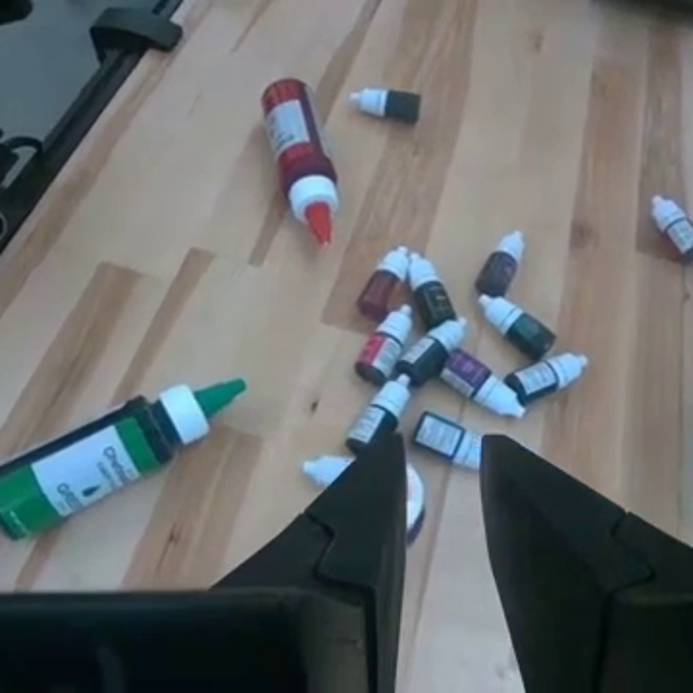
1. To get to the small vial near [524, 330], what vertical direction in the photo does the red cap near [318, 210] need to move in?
down
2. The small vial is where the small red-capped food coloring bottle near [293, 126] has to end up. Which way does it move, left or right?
right
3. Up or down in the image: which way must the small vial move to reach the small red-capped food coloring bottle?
up
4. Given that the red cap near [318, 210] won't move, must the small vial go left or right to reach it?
left
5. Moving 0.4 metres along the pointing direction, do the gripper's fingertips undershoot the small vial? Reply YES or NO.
NO
